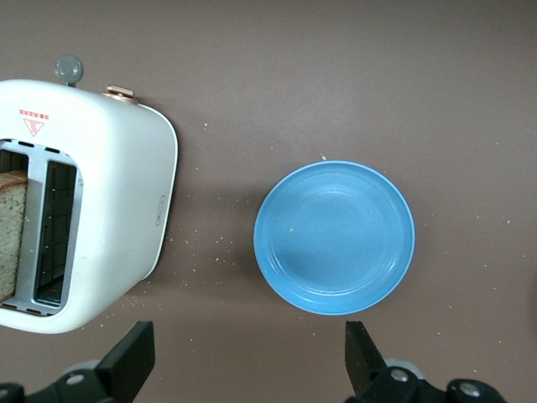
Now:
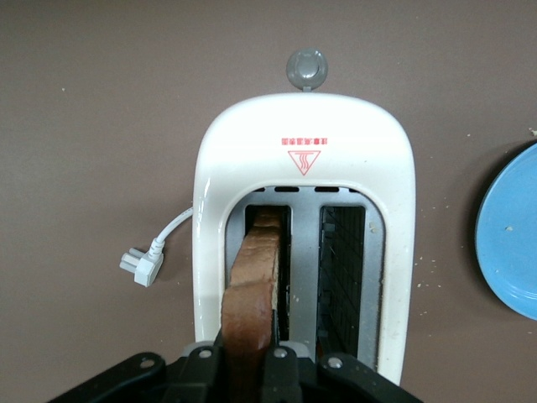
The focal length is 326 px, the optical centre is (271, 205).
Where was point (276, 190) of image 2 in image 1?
[19, 143]
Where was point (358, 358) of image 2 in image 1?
[64, 270]
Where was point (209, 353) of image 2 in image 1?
on the gripper
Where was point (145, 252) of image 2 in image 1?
hidden
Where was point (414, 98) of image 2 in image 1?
[233, 110]
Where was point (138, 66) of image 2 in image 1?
[24, 38]
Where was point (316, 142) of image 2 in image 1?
[41, 116]
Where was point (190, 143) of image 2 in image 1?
hidden
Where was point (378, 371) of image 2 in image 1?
[71, 280]
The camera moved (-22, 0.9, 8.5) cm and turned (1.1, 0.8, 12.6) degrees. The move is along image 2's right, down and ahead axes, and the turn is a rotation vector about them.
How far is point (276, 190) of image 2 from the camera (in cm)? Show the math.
Same point in image 1: (19, 143)
Lens distortion: small
Without the rotation = (19, 143) rotated by (-1.1, -0.8, -12.6) degrees = (5, 206)
Parallax in x = 5 − 276 = -271 px
Pixels from centre = 5 − 271 = -266 px
Depth = (focal length × move right − pixels from centre × move ahead) / parallax = (326 × (-22) − (-266) × 8.5) / (-271) = (-7172 − (-2261)) / (-271) = -4911 / (-271) = 18.1 cm
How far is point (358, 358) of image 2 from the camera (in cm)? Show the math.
Same point in image 1: (64, 270)
Lens distortion: small
Without the rotation = (64, 270) rotated by (-1.1, -0.8, -12.6) degrees = (77, 322)
Parallax in x = 77 − 358 = -281 px
Pixels from centre = 77 − 271 = -194 px
Depth = (focal length × move right − pixels from centre × move ahead) / parallax = (326 × (-22) − (-194) × 8.5) / (-281) = (-7172 − (-1649)) / (-281) = -5523 / (-281) = 19.7 cm
